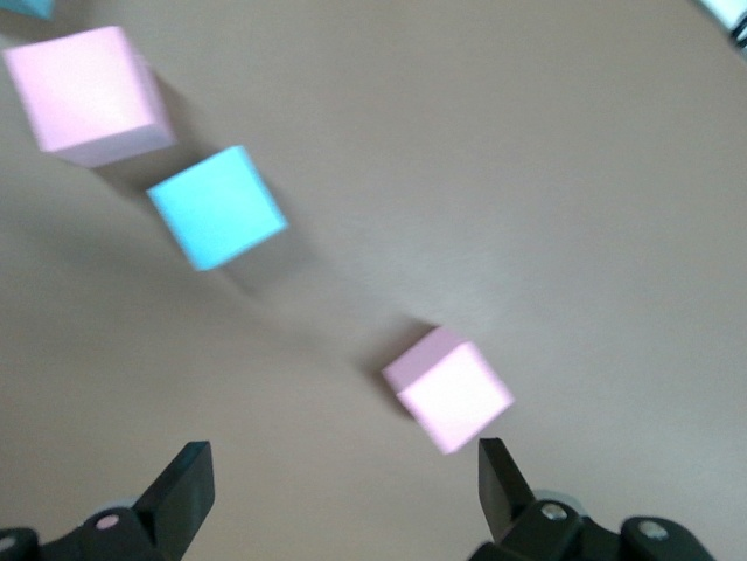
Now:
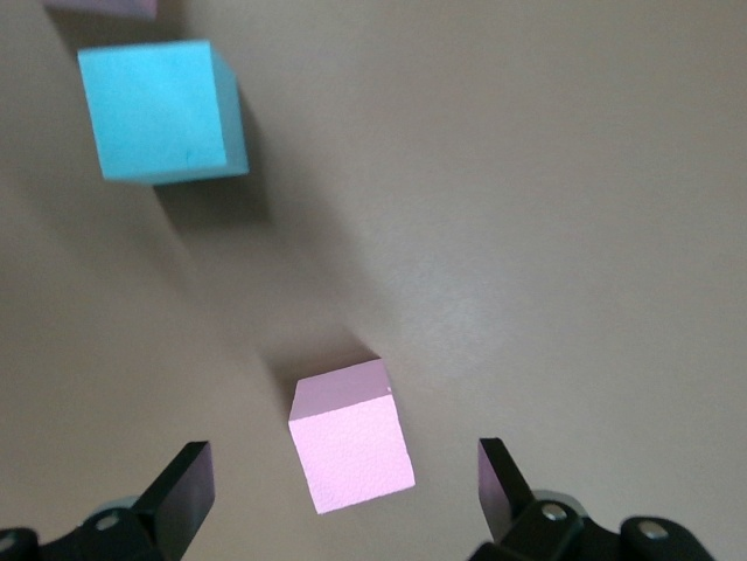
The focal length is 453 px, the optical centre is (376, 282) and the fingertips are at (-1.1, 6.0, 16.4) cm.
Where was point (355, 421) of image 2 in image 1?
[445, 375]
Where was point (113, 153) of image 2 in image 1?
[202, 248]
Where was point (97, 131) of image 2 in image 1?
[183, 238]
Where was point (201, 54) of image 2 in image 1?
[233, 157]
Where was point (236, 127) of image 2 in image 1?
[271, 197]
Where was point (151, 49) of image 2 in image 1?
[197, 167]
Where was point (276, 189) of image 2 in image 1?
[311, 230]
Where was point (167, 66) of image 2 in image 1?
[214, 174]
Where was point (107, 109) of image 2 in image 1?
[184, 220]
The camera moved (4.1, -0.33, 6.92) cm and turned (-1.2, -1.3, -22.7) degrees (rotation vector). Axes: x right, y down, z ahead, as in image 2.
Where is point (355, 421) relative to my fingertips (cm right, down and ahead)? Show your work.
Match in image 1: (445, 375)
Lens distortion: small
Without the rotation = (445, 375) rotated by (1.2, 1.3, 22.7) degrees = (416, 387)
Disparity in x = 416 - 355 = 61 px
Pixels from centre = 416 - 376 = 40 px
Depth = (focal length * move right - pixels from centre * move ahead) / disparity = (453 * 4.1 - 40 * 6.92) / 61 = (1857.3 - 276.8) / 61 = 1580.5 / 61 = 25.9 cm
Right of the camera = (x - centre x) * depth / focal length = (355 - 376) * 25.9 / 453 = -1.2 cm
Down from the camera = (y - centre y) * depth / focal length = (421 - 282) * 25.9 / 453 = 7.9 cm
Offset = (right, down, depth) - fingertips = (-1.2, 7.9, 25.9) - (-1.1, 6.0, 16.4) = (-0.1, 1.9, 9.5) cm
Between the fingers? no
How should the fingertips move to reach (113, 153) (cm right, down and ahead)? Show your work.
Match in image 1: (202, 248)
Lens distortion: small
Without the rotation = (202, 248) rotated by (1.2, 1.3, 22.7) degrees = (241, 177)
Disparity in x = 241 - 113 = 128 px
Pixels from centre = 241 - 376 = -135 px
Depth = (focal length * move right - pixels from centre * move ahead) / disparity = (453 * 4.1 - (-135) * 6.92) / 128 = (1857.3 - (-934.2)) / 128 = 2791.5 / 128 = 21.8 cm
Right of the camera: about -12.8 cm
Down from the camera: about -6.3 cm
Offset = (right, down, depth) - fingertips = (-12.8, -6.3, 21.8) - (-1.1, 6.0, 16.4) = (-11.7, -12.3, 5.4) cm
Between the fingers? no
